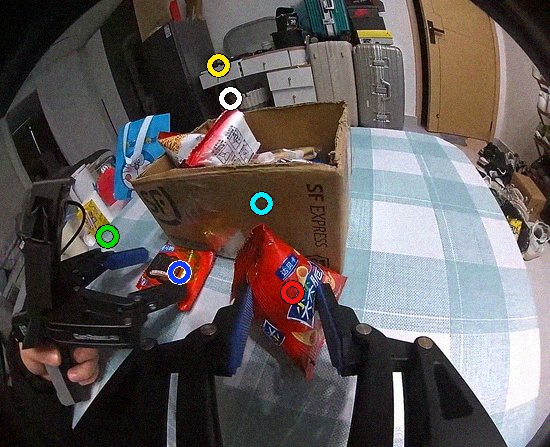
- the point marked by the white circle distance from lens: 174 cm
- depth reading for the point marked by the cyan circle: 15 cm
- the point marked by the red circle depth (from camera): 11 cm
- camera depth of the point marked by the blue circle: 20 cm
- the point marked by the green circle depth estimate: 34 cm
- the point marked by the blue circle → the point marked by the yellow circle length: 213 cm
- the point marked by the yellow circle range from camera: 143 cm
